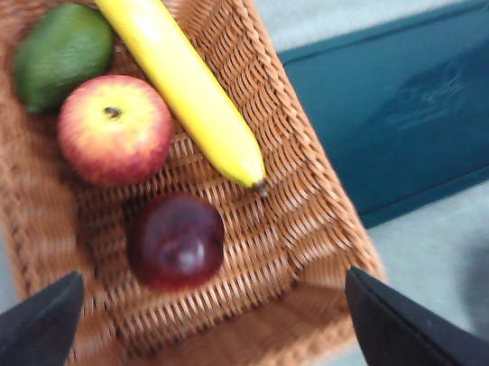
object width the dark maroon plum at (178, 242) ... 0.06 m.
measured depth of the green avocado at (62, 52) ... 0.27 m.
foreground pick, the red-yellow apple at (114, 128) vs the brown wicker basket at (299, 263) ... The red-yellow apple.
